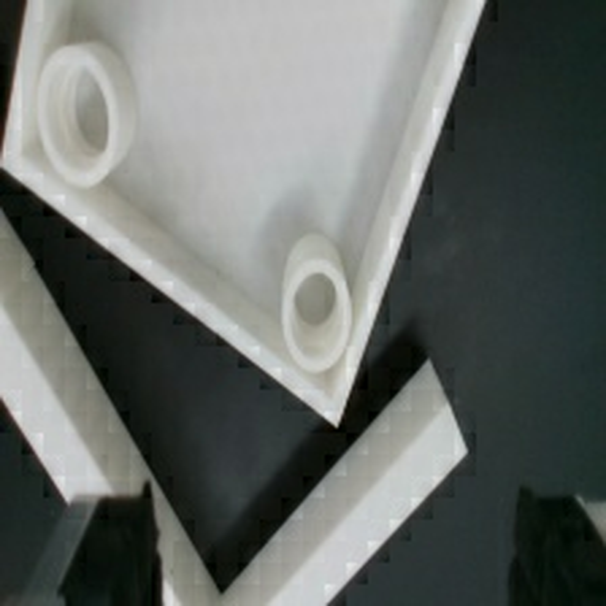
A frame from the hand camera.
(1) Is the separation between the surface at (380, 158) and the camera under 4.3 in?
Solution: No.
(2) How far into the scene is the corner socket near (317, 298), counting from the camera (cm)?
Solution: 23.0 cm.
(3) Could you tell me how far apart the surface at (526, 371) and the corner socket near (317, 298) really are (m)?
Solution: 0.127 m.
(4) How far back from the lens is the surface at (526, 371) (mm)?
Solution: 251 mm.
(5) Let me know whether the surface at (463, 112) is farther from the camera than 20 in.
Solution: No.
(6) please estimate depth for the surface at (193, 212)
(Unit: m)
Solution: 0.217 m.
